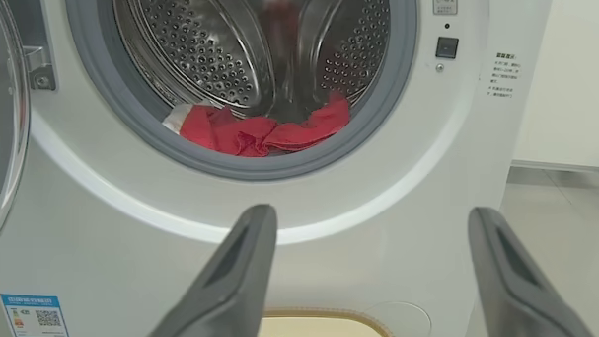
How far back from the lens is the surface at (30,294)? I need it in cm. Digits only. 62.2
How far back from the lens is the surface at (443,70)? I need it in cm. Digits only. 48.6
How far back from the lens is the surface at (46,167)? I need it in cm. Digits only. 53.5
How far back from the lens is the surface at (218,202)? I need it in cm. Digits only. 56.7
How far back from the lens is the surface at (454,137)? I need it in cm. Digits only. 50.7
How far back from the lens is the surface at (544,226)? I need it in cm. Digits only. 106.2
